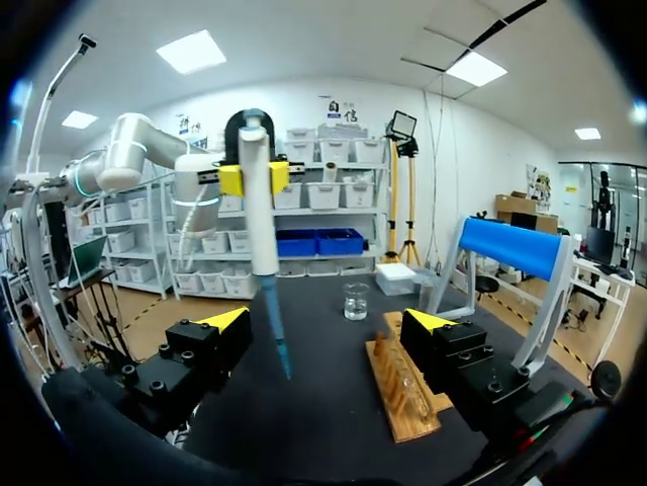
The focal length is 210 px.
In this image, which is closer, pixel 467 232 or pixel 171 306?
pixel 467 232

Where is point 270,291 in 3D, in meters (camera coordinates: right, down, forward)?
(-0.053, 0.049, 0.187)

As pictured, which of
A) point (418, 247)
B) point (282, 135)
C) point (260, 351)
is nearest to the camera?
point (260, 351)

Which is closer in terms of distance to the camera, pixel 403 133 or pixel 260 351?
pixel 260 351

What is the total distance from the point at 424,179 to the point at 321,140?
1.420 metres

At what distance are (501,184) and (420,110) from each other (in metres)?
1.843

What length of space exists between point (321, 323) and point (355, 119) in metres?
2.424

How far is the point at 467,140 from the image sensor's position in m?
2.409

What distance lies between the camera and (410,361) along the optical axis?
9.89 inches

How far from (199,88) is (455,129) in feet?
11.733

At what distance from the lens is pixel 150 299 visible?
73.18 inches

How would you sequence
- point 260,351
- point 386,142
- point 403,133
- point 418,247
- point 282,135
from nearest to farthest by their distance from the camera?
point 260,351 < point 403,133 < point 386,142 < point 282,135 < point 418,247

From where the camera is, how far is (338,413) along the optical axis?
0.793 feet

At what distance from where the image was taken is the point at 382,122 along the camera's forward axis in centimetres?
230.1

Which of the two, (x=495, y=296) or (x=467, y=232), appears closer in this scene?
(x=467, y=232)

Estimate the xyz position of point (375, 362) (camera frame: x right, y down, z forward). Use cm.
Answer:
(8.9, 23.6, 34.4)

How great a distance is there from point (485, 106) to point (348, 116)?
2.347 meters

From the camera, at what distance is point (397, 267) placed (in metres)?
0.706

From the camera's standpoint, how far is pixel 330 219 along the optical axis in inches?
97.81

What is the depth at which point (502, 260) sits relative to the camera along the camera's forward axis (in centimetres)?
28.8

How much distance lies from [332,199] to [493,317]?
5.181ft

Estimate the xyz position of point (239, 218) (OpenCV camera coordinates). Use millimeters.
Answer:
(-1011, -216, 2276)

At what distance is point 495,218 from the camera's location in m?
2.639
